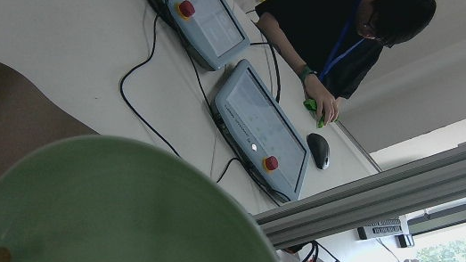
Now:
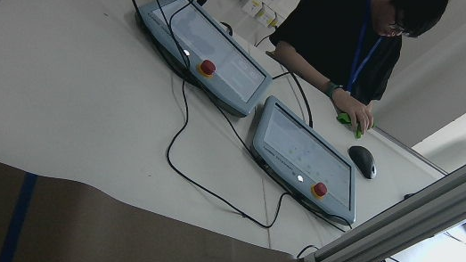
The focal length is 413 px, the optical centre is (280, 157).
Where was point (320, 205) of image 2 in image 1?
[267, 179]
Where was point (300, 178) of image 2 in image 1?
[254, 147]
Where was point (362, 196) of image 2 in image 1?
[309, 183]
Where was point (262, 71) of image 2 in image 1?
[241, 32]
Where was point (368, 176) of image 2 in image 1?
[320, 166]
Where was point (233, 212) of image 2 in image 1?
hidden
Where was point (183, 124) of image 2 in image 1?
[146, 58]
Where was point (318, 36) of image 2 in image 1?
[305, 18]
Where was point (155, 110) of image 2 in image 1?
[119, 35]
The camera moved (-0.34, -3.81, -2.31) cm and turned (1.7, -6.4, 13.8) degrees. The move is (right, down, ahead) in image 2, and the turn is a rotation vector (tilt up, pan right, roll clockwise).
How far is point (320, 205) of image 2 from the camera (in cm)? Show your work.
Match in image 1: (267, 179)
Lens distortion: small
Without the rotation = (267, 179) rotated by (-1.7, 6.4, -13.8) degrees = (320, 188)
Parallax in y = 188 − 205 = -17 px
Pixels from centre = 188 − 157 = 31 px
Depth = (focal length × move down − pixels from centre × move ahead) ÷ parallax = (413 × (-3.81) − 31 × (-2.31)) ÷ (-17) = (-1573.53 − (-71.61)) ÷ (-17) = -1501.92 ÷ (-17) = 88.3 cm
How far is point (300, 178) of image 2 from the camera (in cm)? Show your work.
Match in image 1: (254, 147)
Lens distortion: small
Without the rotation = (254, 147) rotated by (-1.7, 6.4, -13.8) degrees = (300, 160)
Parallax in y = 160 − 178 = -18 px
Pixels from centre = 160 − 157 = 3 px
Depth = (focal length × move down − pixels from centre × move ahead) ÷ parallax = (413 × (-3.81) − 3 × (-2.31)) ÷ (-18) = (-1573.53 − (-6.93)) ÷ (-18) = -1566.6 ÷ (-18) = 87.0 cm
